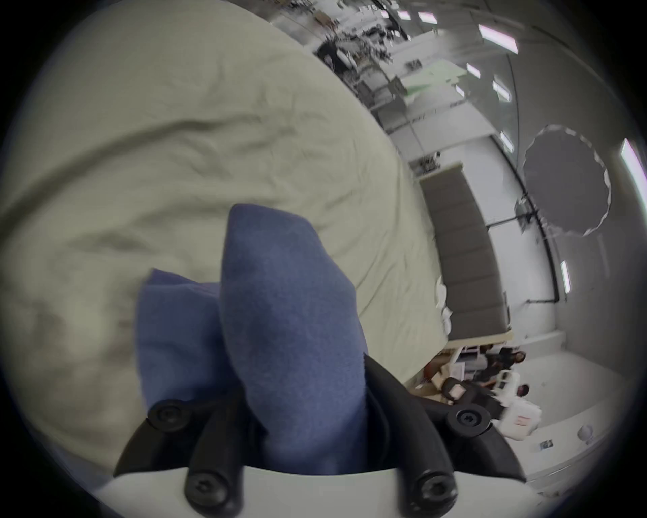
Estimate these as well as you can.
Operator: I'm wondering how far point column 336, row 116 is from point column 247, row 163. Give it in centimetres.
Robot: Around 37.4 cm, point to point.
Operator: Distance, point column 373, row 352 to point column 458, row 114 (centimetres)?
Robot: It comes to 364.0 cm.
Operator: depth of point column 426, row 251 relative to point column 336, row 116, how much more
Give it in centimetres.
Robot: Around 36.1 cm, I think.
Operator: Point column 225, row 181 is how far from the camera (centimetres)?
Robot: About 15.2 cm from the camera.
